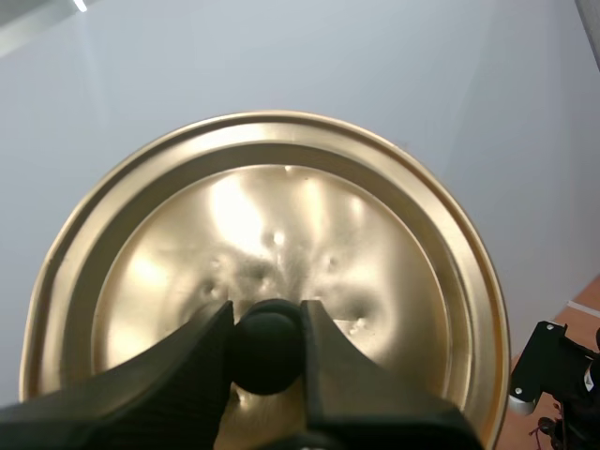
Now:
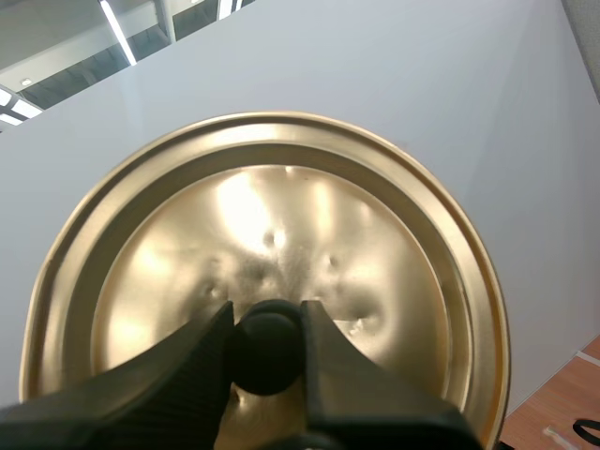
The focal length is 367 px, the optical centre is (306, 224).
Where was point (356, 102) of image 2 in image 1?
[331, 50]
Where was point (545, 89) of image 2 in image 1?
[532, 28]
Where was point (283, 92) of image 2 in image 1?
[249, 41]
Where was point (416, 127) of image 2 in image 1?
[397, 75]
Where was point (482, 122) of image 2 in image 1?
[467, 67]
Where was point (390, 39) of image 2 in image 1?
out of view
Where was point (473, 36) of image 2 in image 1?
out of view
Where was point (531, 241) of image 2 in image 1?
[520, 192]
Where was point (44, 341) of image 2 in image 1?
moved
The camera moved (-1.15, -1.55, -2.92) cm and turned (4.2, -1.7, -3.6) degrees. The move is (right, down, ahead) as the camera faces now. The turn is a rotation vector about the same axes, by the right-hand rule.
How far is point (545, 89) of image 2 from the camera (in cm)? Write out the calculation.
Same point in image 1: (532, 28)
Lens distortion: small
Corrected for the turn = (532, 28) rotated by (-4.2, 1.7, 3.6) degrees = (550, 72)
Parallax in y = 72 - 89 = -17 px
Pixels from centre = 72 - 224 = -152 px
Depth = (focal length × move down - pixels from centre × move ahead) / parallax = (367 × (-1.55) - (-152) × (-2.92)) / (-17) = (-568.85 - 443.84) / (-17) = -1012.69 / (-17) = 59.6 cm
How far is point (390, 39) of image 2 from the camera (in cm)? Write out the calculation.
Same point in image 1: out of view, so can't triangulate
Depth by eye ≈ 50.2 cm
